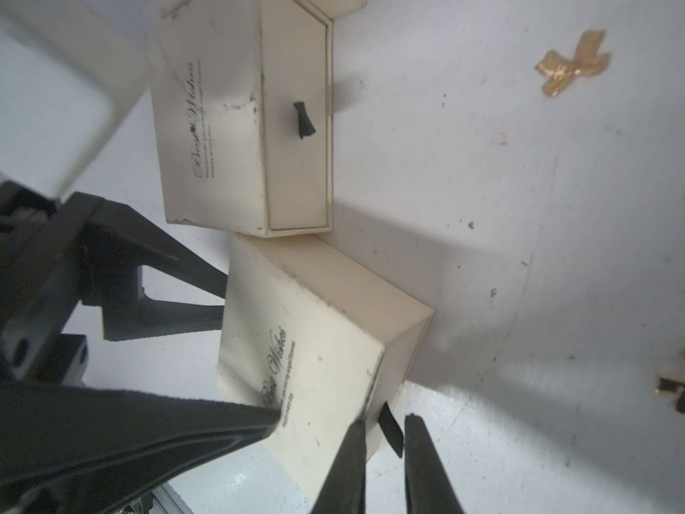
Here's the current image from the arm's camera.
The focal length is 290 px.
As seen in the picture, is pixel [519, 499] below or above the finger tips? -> In the picture, pixel [519, 499] is below the finger tips.
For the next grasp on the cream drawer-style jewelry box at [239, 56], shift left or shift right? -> Left, judging by the image.
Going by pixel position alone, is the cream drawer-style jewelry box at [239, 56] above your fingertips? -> Yes.
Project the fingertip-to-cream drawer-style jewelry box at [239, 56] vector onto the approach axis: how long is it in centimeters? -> About 5.7 cm.
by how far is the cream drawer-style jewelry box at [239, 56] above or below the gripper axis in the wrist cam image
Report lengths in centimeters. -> Estimate: 10.3 cm up.
